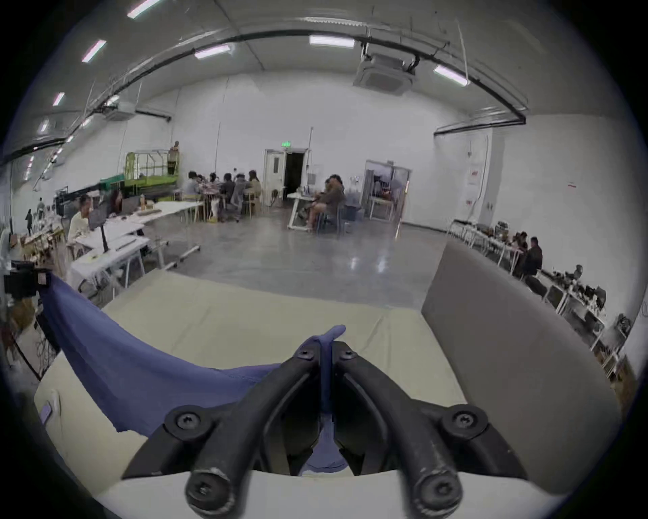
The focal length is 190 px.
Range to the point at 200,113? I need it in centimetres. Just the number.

481.4

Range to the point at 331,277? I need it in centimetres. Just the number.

243.8

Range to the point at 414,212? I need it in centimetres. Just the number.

650.4

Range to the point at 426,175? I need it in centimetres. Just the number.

592.0

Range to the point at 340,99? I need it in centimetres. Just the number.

496.1

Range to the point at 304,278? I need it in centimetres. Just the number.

230.2

